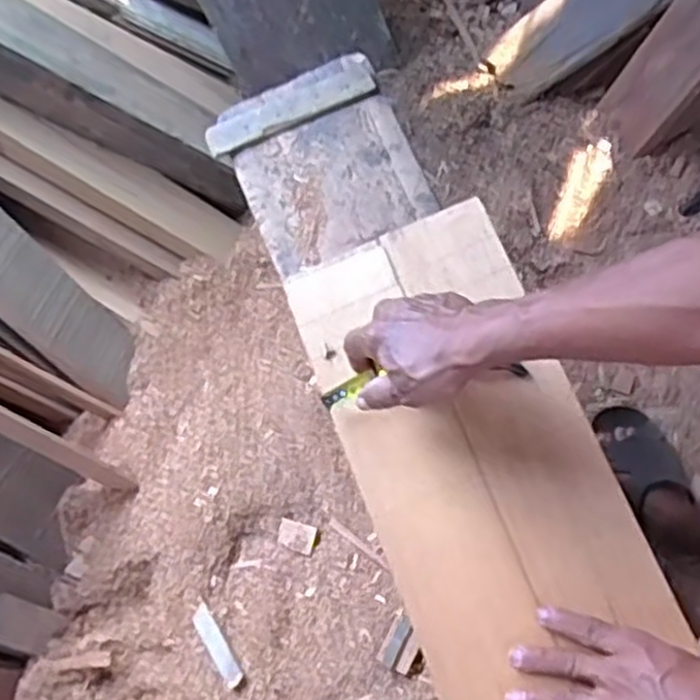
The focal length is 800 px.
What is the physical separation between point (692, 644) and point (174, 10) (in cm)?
128.1

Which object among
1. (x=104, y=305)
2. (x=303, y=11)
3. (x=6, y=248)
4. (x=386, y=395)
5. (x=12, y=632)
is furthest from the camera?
(x=303, y=11)

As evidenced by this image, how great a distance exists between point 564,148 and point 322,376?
914 millimetres

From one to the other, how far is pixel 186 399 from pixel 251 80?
63.6 cm

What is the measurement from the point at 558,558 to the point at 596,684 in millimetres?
102

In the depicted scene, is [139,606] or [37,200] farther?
[37,200]

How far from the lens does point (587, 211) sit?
4.651ft

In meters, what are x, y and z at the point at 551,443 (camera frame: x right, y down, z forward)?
(0.176, 0.082, 0.692)

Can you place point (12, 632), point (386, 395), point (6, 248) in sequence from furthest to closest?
point (6, 248), point (12, 632), point (386, 395)

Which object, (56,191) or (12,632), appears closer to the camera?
(12,632)

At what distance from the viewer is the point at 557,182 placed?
1.438 meters

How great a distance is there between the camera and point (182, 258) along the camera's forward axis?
4.346 ft

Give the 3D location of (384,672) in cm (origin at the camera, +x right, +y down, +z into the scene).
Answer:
(4.0, 35.8, 90.9)

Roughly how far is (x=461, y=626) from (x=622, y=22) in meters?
1.126

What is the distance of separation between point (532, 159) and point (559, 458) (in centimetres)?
89.8

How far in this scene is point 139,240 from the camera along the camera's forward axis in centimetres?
128.7

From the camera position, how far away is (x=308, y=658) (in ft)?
3.155

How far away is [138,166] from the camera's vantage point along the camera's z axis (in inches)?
50.40

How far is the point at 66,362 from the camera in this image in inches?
45.61

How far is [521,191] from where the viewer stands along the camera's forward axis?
143.5cm

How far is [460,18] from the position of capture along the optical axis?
1590 mm

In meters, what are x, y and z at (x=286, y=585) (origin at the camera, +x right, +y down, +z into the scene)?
(-0.077, 0.292, 1.026)
